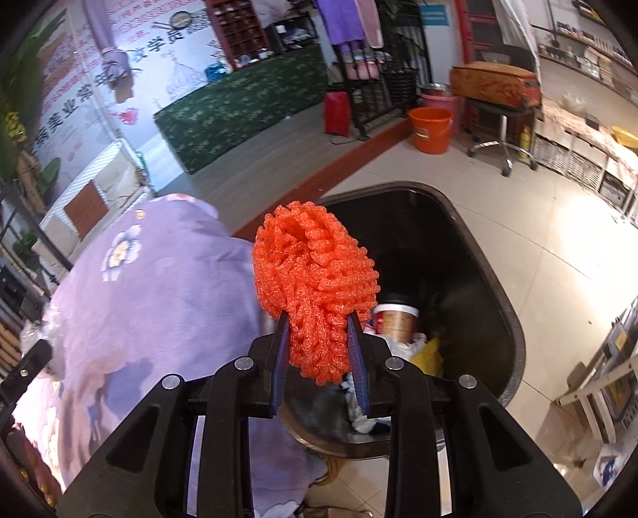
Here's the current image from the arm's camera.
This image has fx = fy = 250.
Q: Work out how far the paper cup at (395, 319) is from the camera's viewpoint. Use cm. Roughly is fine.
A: 37
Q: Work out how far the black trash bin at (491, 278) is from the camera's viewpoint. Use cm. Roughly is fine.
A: 18
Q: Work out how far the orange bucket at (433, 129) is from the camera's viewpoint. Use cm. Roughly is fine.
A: 122
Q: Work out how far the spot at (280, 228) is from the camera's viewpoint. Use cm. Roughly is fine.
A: 14
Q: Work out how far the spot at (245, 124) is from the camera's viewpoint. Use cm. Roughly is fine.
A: 205
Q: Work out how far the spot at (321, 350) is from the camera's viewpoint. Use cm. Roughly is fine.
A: 11
